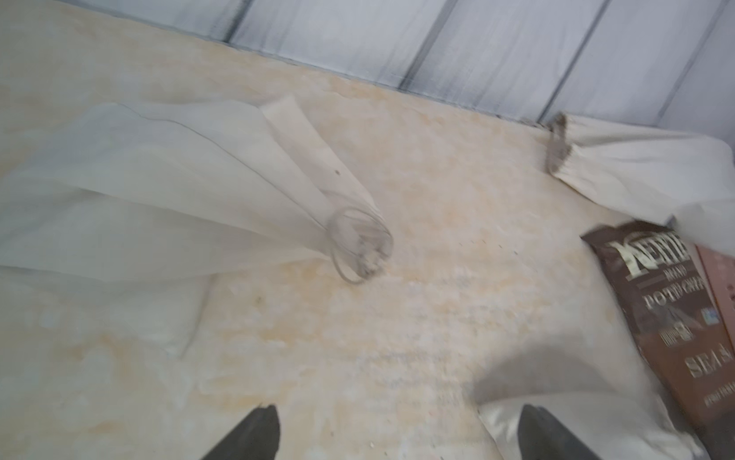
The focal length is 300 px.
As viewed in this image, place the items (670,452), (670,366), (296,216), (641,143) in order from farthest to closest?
(641,143), (670,366), (670,452), (296,216)

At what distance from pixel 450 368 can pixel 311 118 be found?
29.2 cm

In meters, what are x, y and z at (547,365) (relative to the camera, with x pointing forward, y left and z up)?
(0.305, -0.198, -0.139)

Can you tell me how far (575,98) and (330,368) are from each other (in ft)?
1.516

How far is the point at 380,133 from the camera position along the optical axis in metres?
0.368

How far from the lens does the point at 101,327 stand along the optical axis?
23.2 cm

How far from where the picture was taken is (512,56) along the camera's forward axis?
14.55 inches

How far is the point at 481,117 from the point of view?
1.396 feet

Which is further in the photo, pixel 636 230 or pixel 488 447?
pixel 636 230

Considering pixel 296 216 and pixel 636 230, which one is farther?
pixel 636 230

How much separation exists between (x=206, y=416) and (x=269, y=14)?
13.76 inches

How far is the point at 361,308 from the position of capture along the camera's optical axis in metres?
0.283

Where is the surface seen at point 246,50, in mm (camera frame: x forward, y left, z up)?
(352, 131, 185)

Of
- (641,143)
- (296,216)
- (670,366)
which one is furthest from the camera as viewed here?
(641,143)

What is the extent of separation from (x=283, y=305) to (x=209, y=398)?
0.082 metres

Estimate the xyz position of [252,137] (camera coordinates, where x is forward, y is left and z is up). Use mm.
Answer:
(202, 73, 55)

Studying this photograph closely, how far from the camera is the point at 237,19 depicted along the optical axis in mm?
326

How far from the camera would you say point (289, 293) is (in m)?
0.273

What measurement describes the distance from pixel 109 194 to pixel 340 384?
20.0 cm

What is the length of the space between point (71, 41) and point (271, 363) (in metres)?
0.341

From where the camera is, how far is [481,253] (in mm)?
338

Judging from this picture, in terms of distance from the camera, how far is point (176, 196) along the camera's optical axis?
173 millimetres

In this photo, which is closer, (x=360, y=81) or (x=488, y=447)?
(x=488, y=447)
